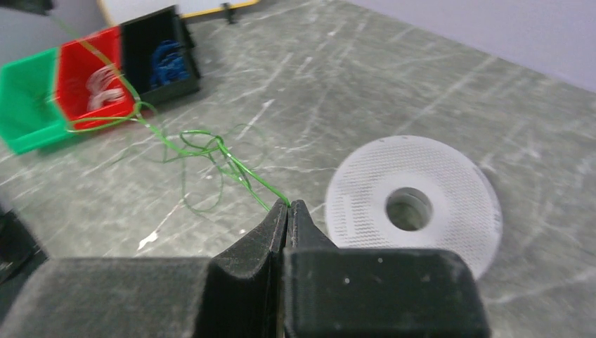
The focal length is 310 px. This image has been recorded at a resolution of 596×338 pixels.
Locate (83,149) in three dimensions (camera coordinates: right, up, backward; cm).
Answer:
(-41.4, 3.4, -56.9)

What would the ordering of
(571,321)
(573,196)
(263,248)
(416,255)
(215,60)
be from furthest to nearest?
(215,60), (573,196), (571,321), (263,248), (416,255)

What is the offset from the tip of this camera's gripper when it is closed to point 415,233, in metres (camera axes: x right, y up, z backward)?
(0.134, -0.057, -0.201)

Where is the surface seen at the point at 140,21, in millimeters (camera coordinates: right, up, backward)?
(-316, 282, -584)

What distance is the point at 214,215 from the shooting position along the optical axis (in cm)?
47.0

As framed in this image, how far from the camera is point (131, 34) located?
1.939ft

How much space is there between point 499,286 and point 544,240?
8.6 centimetres

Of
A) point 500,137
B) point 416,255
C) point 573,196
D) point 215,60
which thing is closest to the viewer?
point 416,255

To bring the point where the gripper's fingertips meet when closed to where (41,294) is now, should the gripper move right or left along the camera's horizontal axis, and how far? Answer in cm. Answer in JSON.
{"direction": "left", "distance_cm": 2.2}

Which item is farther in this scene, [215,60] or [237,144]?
[215,60]

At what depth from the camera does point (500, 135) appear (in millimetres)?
452

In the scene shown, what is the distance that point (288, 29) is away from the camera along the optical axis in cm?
61.7

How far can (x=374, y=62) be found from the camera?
547mm

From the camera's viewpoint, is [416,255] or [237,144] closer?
[416,255]

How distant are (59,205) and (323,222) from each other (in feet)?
1.51

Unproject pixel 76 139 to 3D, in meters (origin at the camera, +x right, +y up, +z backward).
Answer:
(-0.440, 0.055, -0.584)

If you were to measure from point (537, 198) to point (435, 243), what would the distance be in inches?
7.26

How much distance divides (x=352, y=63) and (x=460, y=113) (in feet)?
0.67

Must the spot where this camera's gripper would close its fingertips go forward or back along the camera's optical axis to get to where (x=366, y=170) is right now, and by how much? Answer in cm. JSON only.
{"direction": "forward", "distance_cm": 24.2}

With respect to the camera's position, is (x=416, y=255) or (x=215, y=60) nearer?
(x=416, y=255)

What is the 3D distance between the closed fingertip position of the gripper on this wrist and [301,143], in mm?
356

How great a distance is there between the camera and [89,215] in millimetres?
507

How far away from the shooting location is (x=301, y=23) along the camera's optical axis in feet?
2.03

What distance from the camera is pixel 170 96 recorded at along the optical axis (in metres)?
0.56

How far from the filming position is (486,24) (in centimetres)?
48.6

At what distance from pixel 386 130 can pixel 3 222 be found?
660 mm

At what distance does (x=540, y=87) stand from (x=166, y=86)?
0.62 m
